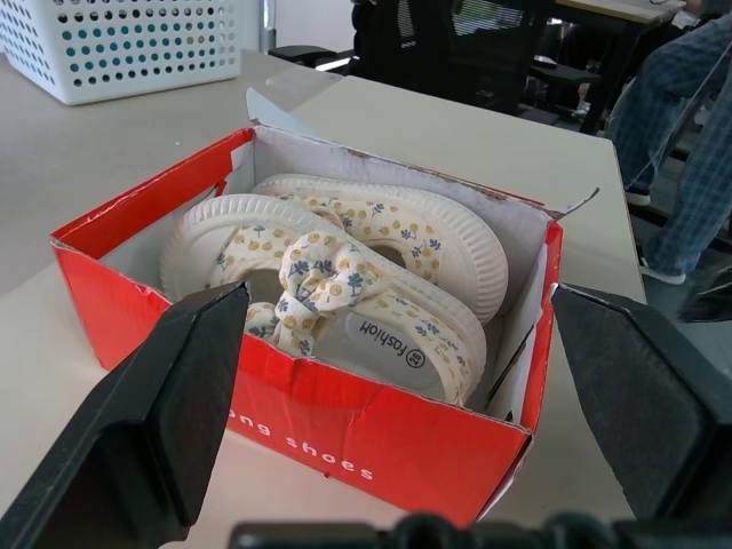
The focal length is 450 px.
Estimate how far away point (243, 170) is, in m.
0.267
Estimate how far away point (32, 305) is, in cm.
22.6
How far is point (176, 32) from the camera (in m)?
0.453
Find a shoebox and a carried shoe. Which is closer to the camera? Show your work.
Shoebox: at (426, 454), depth ≈ 14.8 cm
Carried shoe: at (420, 343), depth ≈ 18.4 cm
Depths: 14.8 < 18.4
Answer: shoebox
